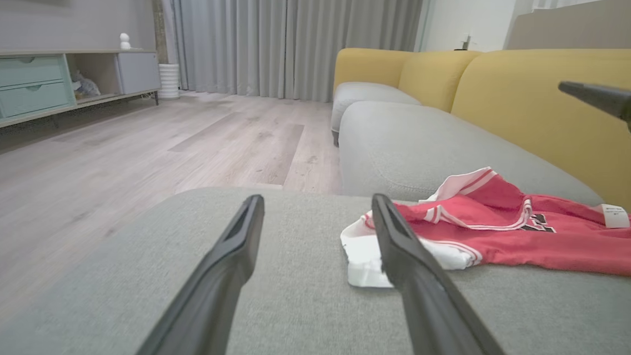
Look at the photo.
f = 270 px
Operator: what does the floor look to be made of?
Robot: It looks like wood or wood-effect planks.
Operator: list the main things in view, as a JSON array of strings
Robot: ["sofa", "garment", "low cabinet", "curtains", "floor", "wall", "gripper fingers"]
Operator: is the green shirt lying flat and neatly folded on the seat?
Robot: The garment on the seat is red and white, not green, and it's crumpled rather than neatly folded.
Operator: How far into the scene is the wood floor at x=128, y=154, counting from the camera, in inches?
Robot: 57.8
